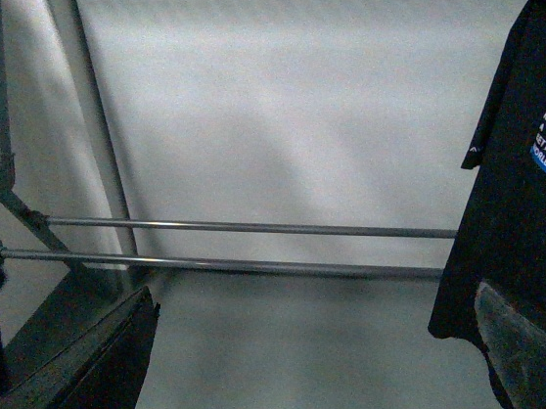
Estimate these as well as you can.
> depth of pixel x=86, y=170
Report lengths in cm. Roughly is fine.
134
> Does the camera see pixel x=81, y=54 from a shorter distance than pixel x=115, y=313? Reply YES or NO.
NO.
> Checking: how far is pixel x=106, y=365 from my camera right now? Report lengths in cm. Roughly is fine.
8
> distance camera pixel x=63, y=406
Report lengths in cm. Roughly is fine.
6
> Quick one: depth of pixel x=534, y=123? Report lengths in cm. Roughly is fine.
60
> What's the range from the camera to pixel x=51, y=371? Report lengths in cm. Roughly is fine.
7
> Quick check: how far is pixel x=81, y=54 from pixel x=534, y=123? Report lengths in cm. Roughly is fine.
120
